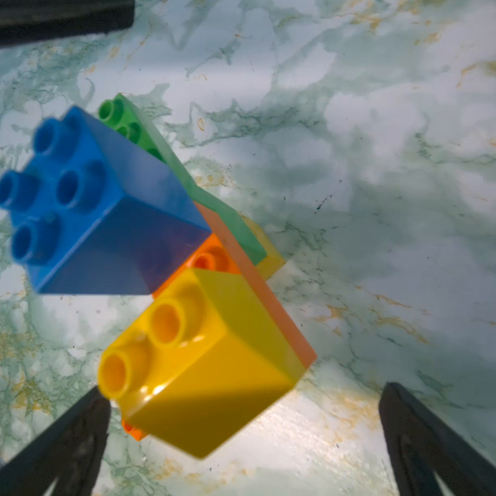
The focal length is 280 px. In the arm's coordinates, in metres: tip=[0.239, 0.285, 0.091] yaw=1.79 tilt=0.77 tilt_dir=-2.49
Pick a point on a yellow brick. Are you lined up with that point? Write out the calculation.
Yellow brick: pixel (204, 361)
Spot straight below the gripper: (239, 400)
Error right in the image ≈ 0.009 m (measured in the arm's xy plane; from this camera angle, the point appears left of the landing spot)
Error up in the image ≈ 0.018 m
Image right, in the arm's axes = (cos(yaw), sin(yaw)) = (cos(1.79), sin(1.79)) = (-0.217, 0.976)
Image up, in the arm's axes = (-sin(yaw), cos(yaw)) = (-0.976, -0.217)
Move = error right · image right + error up · image up = 0.009 · (-0.217, 0.976) + 0.018 · (-0.976, -0.217) = (-0.020, 0.005) m
Target = tip + move = (0.239, 0.285) + (-0.020, 0.005) = (0.219, 0.290) m
Distance to move = √((-0.020)² + 0.005²) = 0.021 m
Lined up (within 0.02 m)? 0.021 ≥ 0.02, so no
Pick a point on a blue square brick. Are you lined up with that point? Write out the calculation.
Blue square brick: pixel (101, 215)
Spot straight below the gripper: (239, 400)
Error right in the image ≈ -0.007 m
Error up in the image ≈ 0.046 m
Image right, in the arm's axes = (cos(yaw), sin(yaw)) = (cos(1.79), sin(1.79)) = (-0.217, 0.976)
Image up, in the arm's axes = (-sin(yaw), cos(yaw)) = (-0.976, -0.217)
Move = error right · image right + error up · image up = -0.007 · (-0.217, 0.976) + 0.046 · (-0.976, -0.217) = (-0.043, -0.017) m
Target = tip + move = (0.239, 0.285) + (-0.043, -0.017) = (0.196, 0.268) m
Distance to move = √((-0.043)² + (-0.017)²) = 0.046 m
Lined up (within 0.02 m)? 0.046 ≥ 0.02, so no
